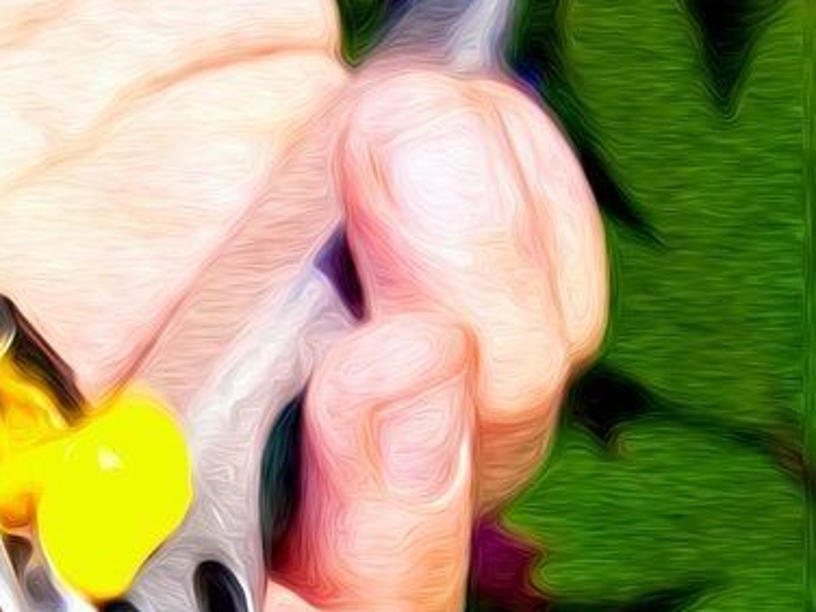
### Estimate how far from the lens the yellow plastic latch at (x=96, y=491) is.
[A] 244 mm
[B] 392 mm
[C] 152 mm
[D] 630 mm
B

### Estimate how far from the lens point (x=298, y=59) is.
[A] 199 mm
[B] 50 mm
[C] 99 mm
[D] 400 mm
D

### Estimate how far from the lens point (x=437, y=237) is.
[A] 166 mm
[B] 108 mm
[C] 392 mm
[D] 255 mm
C

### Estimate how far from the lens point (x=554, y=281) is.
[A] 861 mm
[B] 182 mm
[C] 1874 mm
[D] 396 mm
D

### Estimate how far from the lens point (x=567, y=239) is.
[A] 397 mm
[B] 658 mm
A

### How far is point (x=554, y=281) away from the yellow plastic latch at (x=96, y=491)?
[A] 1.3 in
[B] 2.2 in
B

